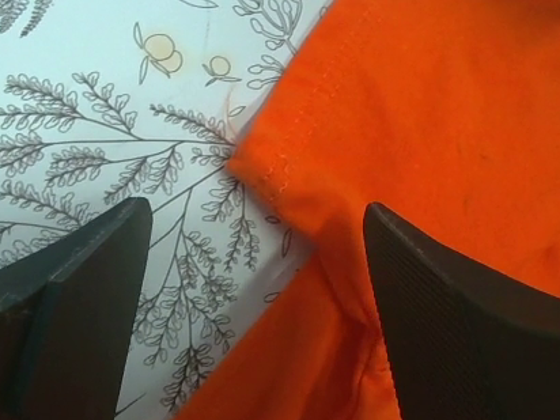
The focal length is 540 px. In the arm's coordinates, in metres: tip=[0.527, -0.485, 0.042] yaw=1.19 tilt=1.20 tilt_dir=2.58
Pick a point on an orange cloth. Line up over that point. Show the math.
Orange cloth: pixel (492, 102)
Where the gripper would land: (229, 221)
Gap right in the picture ~ 0.103 m
Gap up in the picture ~ 0.052 m
Picture right, in the arm's axes = (cos(yaw), sin(yaw)) = (cos(1.19), sin(1.19)) = (0.372, 0.928)
Picture up, in the arm's axes = (-sin(yaw), cos(yaw)) = (-0.928, 0.372)
Move = gap right * picture right + gap up * picture up = 0.103 * (0.372, 0.928) + 0.052 * (-0.928, 0.372) = (-0.010, 0.115) m
New position = tip + move = (0.527, -0.485) + (-0.010, 0.115) = (0.517, -0.370) m
Length of the move = sqrt((-0.010)**2 + 0.115**2) = 0.115 m
Lined up to begin with (within 0.02 m)? 0.115 >= 0.02, so no
